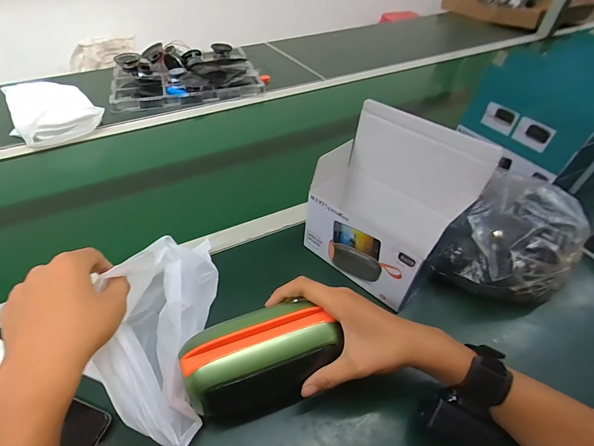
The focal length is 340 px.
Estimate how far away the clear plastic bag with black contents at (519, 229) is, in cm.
43.3
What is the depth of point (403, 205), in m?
0.386
